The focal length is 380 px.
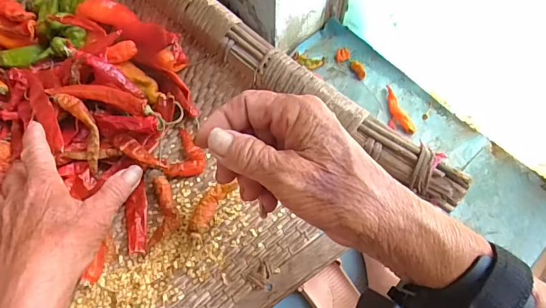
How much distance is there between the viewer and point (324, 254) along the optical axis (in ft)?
1.00

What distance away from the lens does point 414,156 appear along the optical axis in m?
0.31

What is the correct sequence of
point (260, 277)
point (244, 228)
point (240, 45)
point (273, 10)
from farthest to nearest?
1. point (273, 10)
2. point (240, 45)
3. point (244, 228)
4. point (260, 277)

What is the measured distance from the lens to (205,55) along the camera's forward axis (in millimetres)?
387

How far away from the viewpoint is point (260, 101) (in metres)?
0.22

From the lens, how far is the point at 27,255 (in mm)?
236

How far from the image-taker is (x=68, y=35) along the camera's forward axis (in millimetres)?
400

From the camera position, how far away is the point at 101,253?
0.31 m

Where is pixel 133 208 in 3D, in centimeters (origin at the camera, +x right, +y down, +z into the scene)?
(-12.6, 4.9, 34.2)

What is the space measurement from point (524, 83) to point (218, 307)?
2.781 feet

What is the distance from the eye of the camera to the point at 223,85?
0.38 metres

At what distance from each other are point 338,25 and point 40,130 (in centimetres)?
84.0

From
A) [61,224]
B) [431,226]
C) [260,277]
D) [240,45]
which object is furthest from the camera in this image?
[240,45]

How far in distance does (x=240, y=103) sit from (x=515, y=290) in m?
0.17

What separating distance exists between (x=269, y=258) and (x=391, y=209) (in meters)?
0.14

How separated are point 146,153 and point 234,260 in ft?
0.42

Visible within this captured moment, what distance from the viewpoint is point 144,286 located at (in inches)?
12.07

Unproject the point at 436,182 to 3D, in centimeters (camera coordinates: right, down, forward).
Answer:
(13.2, 2.3, 30.6)

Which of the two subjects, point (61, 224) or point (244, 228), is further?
point (244, 228)

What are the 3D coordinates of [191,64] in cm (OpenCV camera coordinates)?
(-8.5, -9.3, 39.6)

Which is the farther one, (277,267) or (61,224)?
(277,267)

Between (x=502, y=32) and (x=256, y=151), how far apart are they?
0.89m

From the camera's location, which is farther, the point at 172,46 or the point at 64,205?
the point at 172,46
